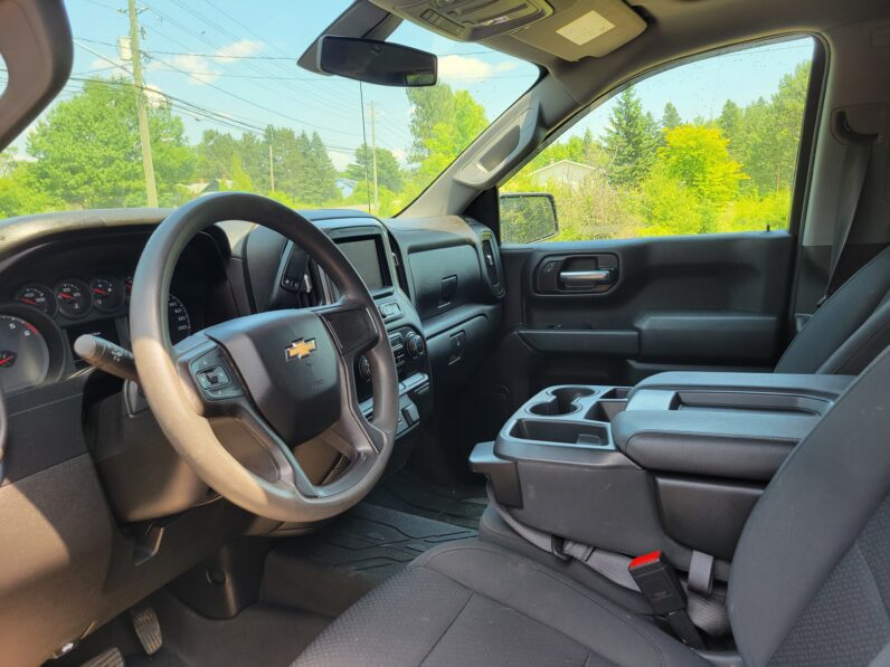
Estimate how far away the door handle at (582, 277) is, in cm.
182.2
